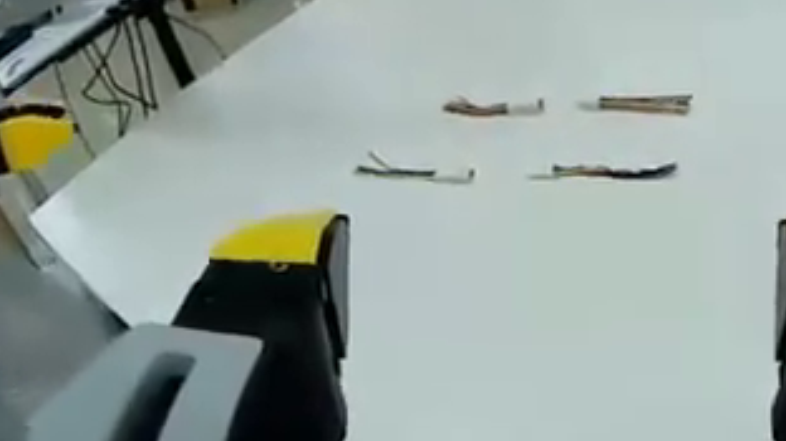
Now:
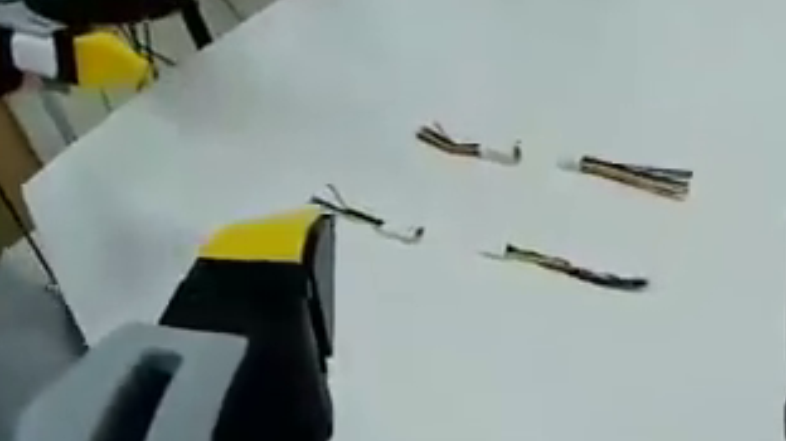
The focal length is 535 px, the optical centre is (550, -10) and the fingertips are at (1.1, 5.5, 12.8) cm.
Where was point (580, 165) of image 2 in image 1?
[598, 104]
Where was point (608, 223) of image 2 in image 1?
[632, 139]
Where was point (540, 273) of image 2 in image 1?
[582, 182]
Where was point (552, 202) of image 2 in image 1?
[581, 133]
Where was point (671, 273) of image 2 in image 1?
[692, 162]
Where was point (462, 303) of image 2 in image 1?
[513, 219]
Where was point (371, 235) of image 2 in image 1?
[423, 185]
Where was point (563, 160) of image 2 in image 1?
[582, 102]
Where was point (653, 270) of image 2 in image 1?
[678, 160]
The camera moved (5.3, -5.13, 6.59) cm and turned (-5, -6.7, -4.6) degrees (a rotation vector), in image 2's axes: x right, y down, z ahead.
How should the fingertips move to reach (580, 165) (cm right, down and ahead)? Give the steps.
Same point in image 1: (598, 104)
Lens distortion: small
Corrected for the turn = (598, 104) rotated by (5, 6.7, 4.6) degrees = (653, 63)
Shift in y = 63 − 165 = -102 px
Pixels from centre = 63 − (-10) = 73 px
Depth = (focal length × move down − pixels from centre × move ahead) ÷ shift = (535 × (-5.13) − 73 × 6.59) ÷ (-102) = (-2744.55 − 481.07) ÷ (-102) = -3225.62 ÷ (-102) = 31.6 cm
Right of the camera ≈ 1.9 cm
Down from the camera ≈ 10.8 cm
Offset = (right, down, depth) − fingertips = (1.9, 10.8, 31.6) − (1.1, 5.5, 12.8) = (0.8, 5.3, 18.8) cm
Between the fingers? no
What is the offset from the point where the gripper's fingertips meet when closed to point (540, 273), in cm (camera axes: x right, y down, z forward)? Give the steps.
Same point in image 1: (582, 182)
Lens distortion: too large to triangulate
Depth ≈ 23.8 cm
Right of the camera ≈ -0.5 cm
Down from the camera ≈ 14.0 cm
Offset = (right, down, depth) − fingertips = (-0.5, 14.0, 23.8) − (1.1, 5.5, 12.8) = (-1.6, 8.5, 11.0) cm
Between the fingers? no
